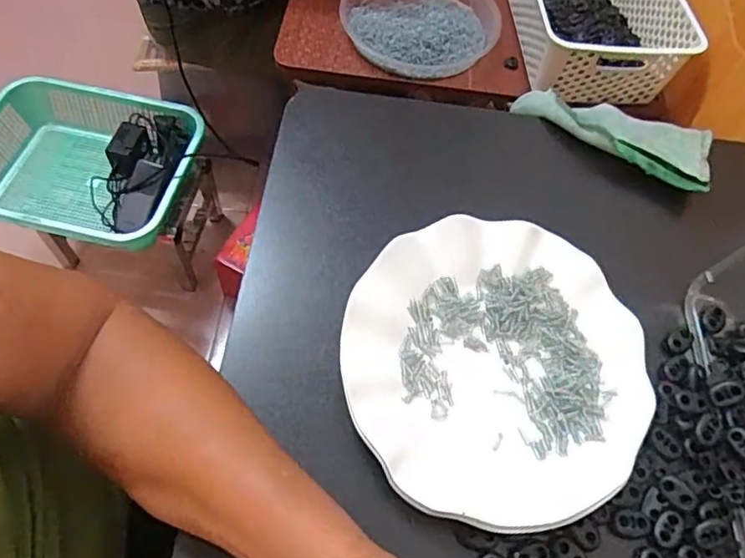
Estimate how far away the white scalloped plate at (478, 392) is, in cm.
35.8
